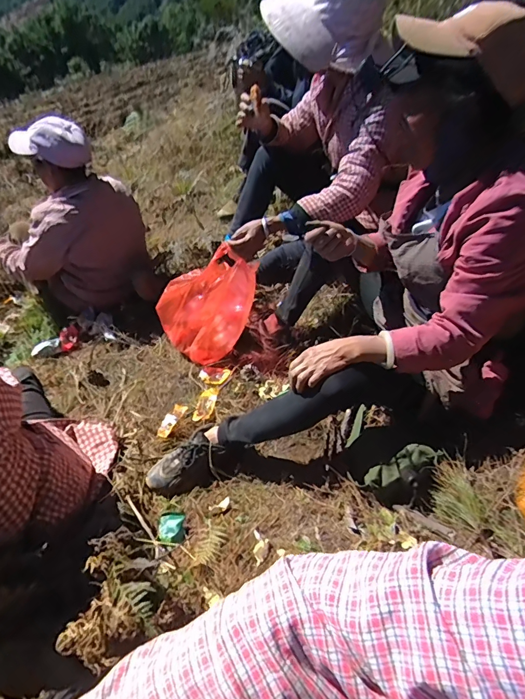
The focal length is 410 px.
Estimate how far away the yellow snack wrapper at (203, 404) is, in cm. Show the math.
Edges: (211, 387), (199, 421)
Physical size ≈ 10.7 cm
Apparent size = sqrt((211 - 199)^2 + (421 - 387)^2) = 36 px
Depth = focal length * physical size / apparent size = 410 * 10.7 / 36 = 121.9 cm
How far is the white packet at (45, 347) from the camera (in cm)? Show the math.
Edges: (30, 353), (59, 346)
Physical size ≈ 11.0 cm
Apparent size = sqrt((59 - 30)^2 + (353 - 346)^2) = 30 px
Depth = focal length * physical size / apparent size = 410 * 11.0 / 30 = 150.3 cm
